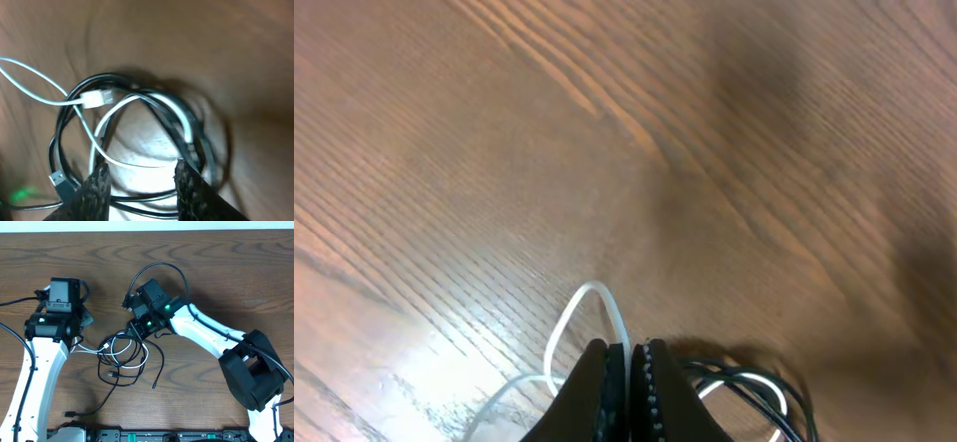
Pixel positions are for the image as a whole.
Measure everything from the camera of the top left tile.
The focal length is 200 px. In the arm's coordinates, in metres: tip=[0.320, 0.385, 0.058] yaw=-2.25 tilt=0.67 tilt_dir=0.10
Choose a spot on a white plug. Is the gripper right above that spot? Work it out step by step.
White plug: pixel (97, 97)
Spot straight below the gripper: (178, 159)
Gap right in the image ≈ -0.068 m
Gap up in the image ≈ 0.048 m
Image right, in the arm's axes = (cos(yaw), sin(yaw)) = (cos(-2.25), sin(-2.25)) = (-0.628, -0.778)
Image up, in the arm's axes = (-sin(yaw), cos(yaw)) = (0.778, -0.628)
Move = gap right × image right + gap up × image up = -0.068 × (-0.628, -0.778) + 0.048 × (0.778, -0.628) = (0.080, 0.023) m
Goal = tip + move = (0.320, 0.385) + (0.080, 0.023) = (0.400, 0.408) m
Distance to move = √(0.080² + 0.023²) = 0.083 m
Lined up (within 0.02 m)? 0.083 ≥ 0.02, so no
